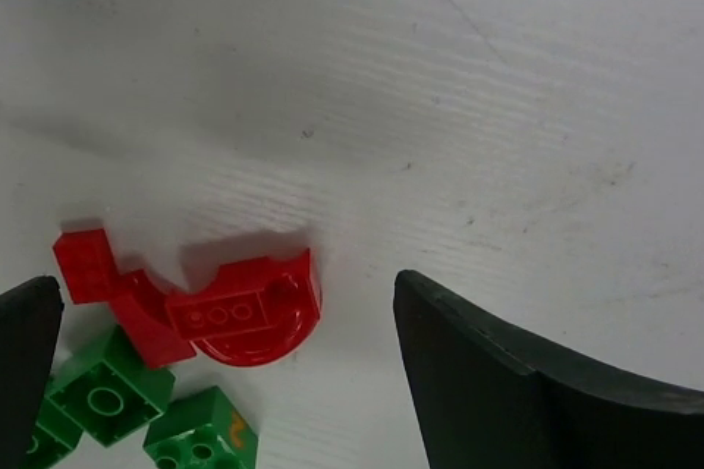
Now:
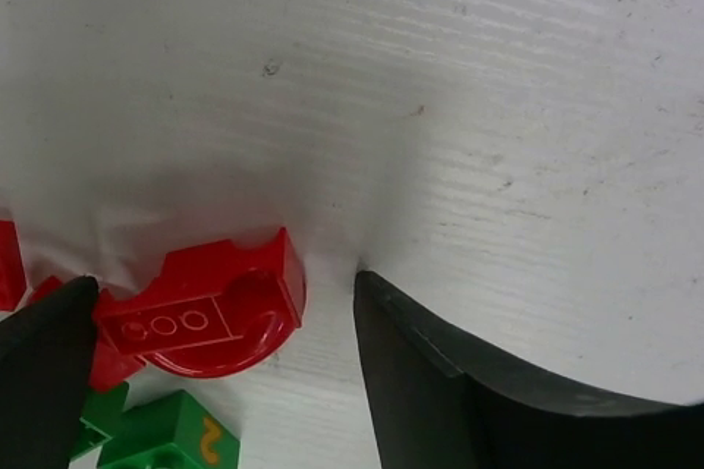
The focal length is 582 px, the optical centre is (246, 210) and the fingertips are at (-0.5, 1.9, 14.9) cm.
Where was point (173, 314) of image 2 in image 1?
[226, 306]
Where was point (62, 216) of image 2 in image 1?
[144, 233]
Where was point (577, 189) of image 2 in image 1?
[518, 228]
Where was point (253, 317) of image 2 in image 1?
[284, 312]
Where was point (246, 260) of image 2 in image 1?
[281, 269]
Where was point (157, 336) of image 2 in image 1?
[212, 324]
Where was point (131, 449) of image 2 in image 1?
[174, 431]
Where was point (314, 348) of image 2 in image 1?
[324, 350]
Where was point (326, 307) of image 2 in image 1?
[336, 312]
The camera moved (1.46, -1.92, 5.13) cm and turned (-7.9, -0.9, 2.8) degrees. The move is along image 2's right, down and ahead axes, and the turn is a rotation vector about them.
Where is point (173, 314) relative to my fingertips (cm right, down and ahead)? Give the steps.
Same point in image 1: (226, 306)
Lens distortion: small
With the camera's turn undone = (226, 306) rotated by (7.9, 0.9, -2.8) degrees = (238, 226)
Disparity in y = 226 − 314 = -88 px
Pixels from centre = 226 − 210 = 16 px
Depth = (focal length × move down − pixels from centre × move ahead) ÷ disparity = (582 × (-1.92) − 16 × 5.13) ÷ (-88) = (-1117.44 − 82.08) ÷ (-88) = -1199.52 ÷ (-88) = 13.6 cm
Right of the camera = (x − centre x) × depth ÷ focal length = (173 − 246) × 13.6 ÷ 582 = -1.7 cm
Down from the camera = (y − centre y) × depth ÷ focal length = (314 − 210) × 13.6 ÷ 582 = 2.4 cm
From the fingertips = (right, down, depth) − fingertips = (-1.7, 2.4, 13.6) − (-0.5, 1.9, 14.9) = (-1.2, 0.5, -1.3) cm
Would the fingertips close on that exact spot? yes
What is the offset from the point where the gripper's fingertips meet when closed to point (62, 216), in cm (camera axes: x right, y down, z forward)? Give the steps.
Same point in image 1: (144, 233)
Lens distortion: small
With the camera's turn undone = (144, 233) rotated by (7.9, 0.9, -2.8) degrees = (152, 157)
Disparity in x = 152 − 62 = 90 px
Pixels from centre = 152 − 246 = -94 px
Depth = (focal length × move right − pixels from centre × move ahead) ÷ disparity = (582 × 1.46 − (-94) × 5.13) ÷ 90 = (849.72 − (-482.22)) ÷ 90 = 1331.94 ÷ 90 = 14.8 cm
Right of the camera = (x − centre x) × depth ÷ focal length = (62 − 246) × 14.8 ÷ 582 = -4.7 cm
Down from the camera = (y − centre y) × depth ÷ focal length = (216 − 210) × 14.8 ÷ 582 = 0.2 cm
From the fingertips = (right, down, depth) − fingertips = (-4.7, 0.2, 14.8) − (-0.5, 1.9, 14.9) = (-4.2, -1.7, -0.1) cm
Would the fingertips close on that exact spot? maybe
